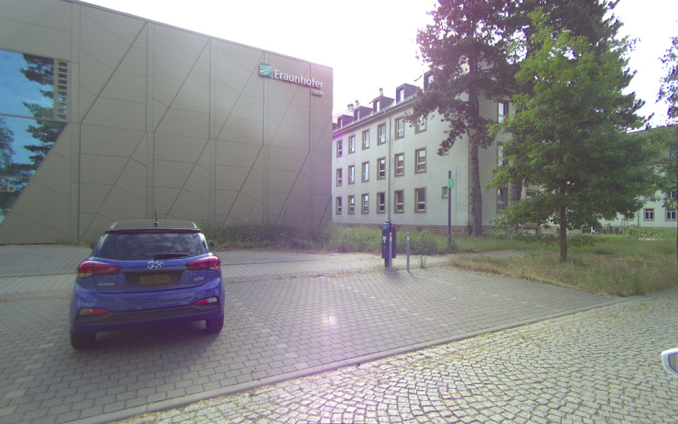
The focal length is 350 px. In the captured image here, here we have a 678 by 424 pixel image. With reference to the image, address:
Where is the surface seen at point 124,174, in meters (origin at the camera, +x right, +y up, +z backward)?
(-9.70, 1.73, -15.52)

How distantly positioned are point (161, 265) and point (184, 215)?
543 inches

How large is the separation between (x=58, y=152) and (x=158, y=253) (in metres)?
14.2

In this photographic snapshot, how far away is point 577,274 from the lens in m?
8.76

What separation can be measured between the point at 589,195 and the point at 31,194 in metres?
19.8

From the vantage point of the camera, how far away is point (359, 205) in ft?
130

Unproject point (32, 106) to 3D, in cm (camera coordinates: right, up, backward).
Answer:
(-2812, 945, -3160)

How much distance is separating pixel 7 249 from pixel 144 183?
5.45 m

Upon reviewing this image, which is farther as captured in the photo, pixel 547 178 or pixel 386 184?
pixel 386 184

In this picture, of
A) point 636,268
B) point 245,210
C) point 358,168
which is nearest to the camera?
point 636,268

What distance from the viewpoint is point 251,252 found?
12572mm

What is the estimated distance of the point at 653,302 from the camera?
6767 millimetres

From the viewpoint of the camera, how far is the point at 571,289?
800 centimetres

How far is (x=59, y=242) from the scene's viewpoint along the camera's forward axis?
46.1 feet

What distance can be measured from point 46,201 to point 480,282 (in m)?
16.6

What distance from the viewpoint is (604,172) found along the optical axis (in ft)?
36.4

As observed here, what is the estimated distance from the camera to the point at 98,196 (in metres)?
15.1

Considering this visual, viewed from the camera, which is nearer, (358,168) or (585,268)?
(585,268)

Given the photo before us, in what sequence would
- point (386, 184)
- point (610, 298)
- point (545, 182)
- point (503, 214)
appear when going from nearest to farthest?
point (610, 298) < point (545, 182) < point (503, 214) < point (386, 184)

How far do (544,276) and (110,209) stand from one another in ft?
54.9

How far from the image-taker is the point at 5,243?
13345 mm

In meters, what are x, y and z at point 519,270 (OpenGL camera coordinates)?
(4.94, -1.50, -9.67)
